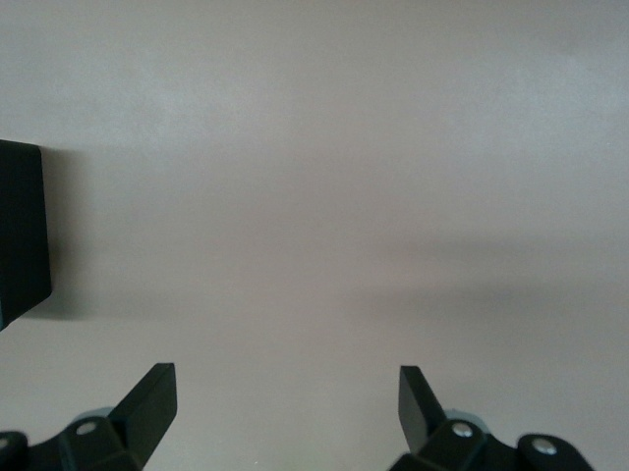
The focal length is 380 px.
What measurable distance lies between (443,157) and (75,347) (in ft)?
2.011

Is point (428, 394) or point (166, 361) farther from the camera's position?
point (166, 361)

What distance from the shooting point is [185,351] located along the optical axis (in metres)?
0.575

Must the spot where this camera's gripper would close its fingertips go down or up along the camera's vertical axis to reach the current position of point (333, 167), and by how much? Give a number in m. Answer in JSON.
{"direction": "up", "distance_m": 0.155}

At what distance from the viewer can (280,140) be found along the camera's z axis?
0.516 m

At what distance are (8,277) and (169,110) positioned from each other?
289 millimetres

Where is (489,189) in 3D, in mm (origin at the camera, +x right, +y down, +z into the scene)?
(239, -65, 524)

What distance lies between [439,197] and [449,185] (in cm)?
2.1

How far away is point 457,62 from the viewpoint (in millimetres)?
494

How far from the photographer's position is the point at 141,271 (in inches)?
21.76

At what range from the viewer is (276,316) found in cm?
56.2

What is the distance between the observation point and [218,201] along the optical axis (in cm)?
53.2

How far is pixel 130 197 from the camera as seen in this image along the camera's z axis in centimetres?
53.3

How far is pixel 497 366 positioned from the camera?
1.879 feet

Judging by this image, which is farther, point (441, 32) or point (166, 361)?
point (166, 361)

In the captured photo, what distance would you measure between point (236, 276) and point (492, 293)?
1.227 feet

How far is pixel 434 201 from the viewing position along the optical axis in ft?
1.733

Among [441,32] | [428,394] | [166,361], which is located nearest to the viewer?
[428,394]

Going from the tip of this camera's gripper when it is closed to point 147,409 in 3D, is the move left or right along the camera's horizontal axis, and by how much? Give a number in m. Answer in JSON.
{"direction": "left", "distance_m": 0.045}

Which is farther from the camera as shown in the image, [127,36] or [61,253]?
[61,253]

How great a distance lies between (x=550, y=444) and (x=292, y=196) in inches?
18.02

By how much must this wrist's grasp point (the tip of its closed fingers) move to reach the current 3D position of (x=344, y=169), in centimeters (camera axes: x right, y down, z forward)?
(4.8, -15.3, 35.8)

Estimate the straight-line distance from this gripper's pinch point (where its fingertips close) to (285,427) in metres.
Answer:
0.497

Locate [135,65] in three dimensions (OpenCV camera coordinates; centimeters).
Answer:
(-24.1, -22.8, 50.0)

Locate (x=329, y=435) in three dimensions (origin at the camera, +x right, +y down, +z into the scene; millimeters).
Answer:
(20, 314, 598)

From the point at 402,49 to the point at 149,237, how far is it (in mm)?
431

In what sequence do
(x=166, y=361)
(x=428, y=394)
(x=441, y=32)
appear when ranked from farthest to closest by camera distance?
(x=166, y=361) → (x=441, y=32) → (x=428, y=394)
